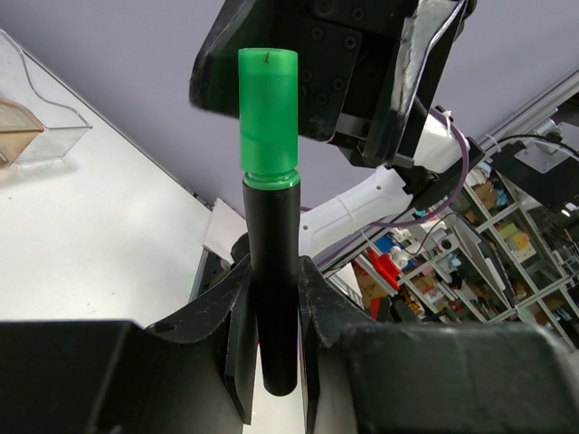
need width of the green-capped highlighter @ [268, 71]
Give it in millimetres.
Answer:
15mm
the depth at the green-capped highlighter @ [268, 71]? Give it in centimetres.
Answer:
8.9cm
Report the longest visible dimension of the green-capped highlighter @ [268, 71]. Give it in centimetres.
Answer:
10.7cm
